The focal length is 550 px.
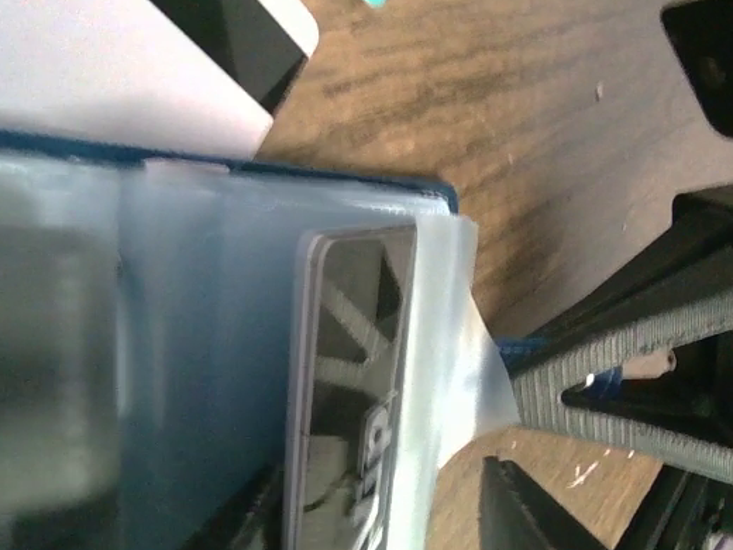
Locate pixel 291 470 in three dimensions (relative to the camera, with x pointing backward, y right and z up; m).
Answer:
(-0.073, -0.010, -0.026)

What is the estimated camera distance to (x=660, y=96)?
0.217 meters

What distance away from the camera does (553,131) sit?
0.158 meters

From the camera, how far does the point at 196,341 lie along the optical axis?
0.084m

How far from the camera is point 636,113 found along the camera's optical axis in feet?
0.660

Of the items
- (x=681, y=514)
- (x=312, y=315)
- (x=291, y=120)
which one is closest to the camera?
(x=312, y=315)

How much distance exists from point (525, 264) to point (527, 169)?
0.088 ft

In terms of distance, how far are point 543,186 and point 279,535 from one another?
0.119m

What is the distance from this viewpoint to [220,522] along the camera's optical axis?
70 mm

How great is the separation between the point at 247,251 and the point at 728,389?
129 millimetres

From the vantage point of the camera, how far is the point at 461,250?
0.399 feet

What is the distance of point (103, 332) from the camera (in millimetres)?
75

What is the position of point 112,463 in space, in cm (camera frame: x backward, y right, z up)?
(-7.9, -3.6, -2.7)

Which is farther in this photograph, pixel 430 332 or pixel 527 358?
pixel 527 358

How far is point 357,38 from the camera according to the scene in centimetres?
10.1

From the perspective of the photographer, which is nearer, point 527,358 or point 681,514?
point 527,358

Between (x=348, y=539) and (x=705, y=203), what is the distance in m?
0.139

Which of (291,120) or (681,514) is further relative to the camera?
(681,514)

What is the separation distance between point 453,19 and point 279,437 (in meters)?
0.093

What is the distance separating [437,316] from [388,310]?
2.9 cm

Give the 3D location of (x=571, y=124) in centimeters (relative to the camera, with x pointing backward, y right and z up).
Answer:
(-16.6, 6.2, 4.5)

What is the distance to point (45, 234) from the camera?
69 mm

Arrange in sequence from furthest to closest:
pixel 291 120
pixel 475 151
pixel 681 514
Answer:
pixel 681 514, pixel 475 151, pixel 291 120
